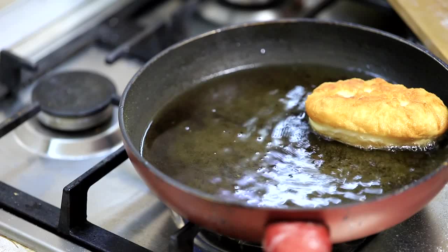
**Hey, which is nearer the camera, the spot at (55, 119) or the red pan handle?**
the red pan handle

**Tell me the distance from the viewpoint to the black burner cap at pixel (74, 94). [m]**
0.688 m

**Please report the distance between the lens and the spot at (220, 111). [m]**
0.633 m

